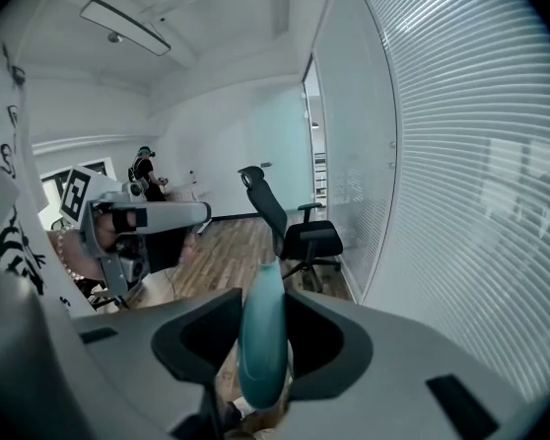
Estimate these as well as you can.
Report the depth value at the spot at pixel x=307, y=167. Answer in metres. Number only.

2.634

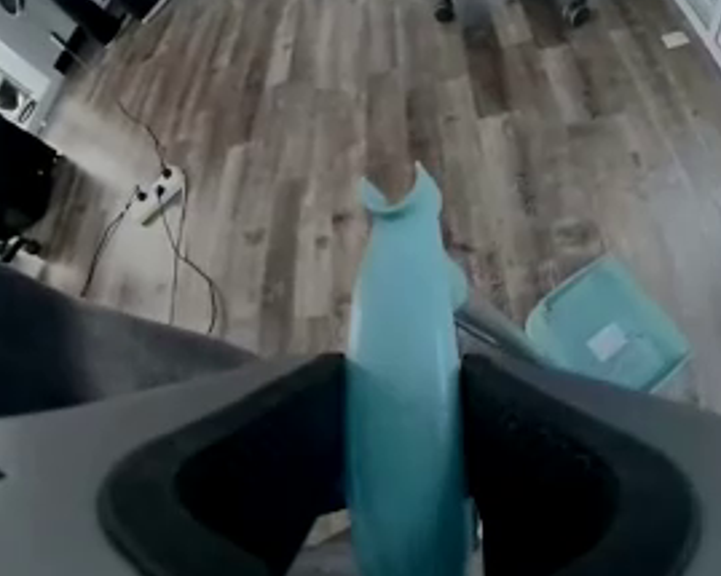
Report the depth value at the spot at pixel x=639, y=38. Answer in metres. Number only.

0.738

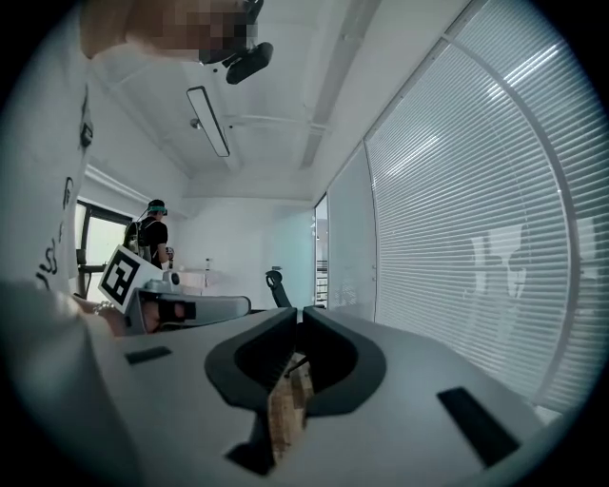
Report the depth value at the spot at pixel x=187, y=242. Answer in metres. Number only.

2.765

